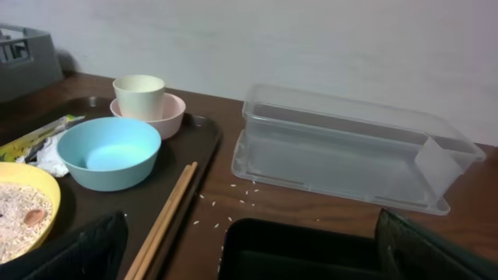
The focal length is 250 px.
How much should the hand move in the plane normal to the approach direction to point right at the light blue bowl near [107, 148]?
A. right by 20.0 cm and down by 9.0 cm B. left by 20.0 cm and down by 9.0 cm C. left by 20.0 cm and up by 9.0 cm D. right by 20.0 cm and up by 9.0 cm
B.
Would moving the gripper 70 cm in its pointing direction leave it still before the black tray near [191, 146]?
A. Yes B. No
B.
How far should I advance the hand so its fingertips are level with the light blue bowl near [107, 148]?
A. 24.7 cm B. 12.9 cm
A.
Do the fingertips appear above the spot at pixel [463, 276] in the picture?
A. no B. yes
B.
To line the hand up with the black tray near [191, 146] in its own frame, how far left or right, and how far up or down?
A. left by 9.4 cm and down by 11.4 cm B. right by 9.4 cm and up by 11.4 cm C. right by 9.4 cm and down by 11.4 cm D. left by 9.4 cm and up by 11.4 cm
A.
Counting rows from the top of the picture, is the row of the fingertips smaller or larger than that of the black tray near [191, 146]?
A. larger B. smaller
A.
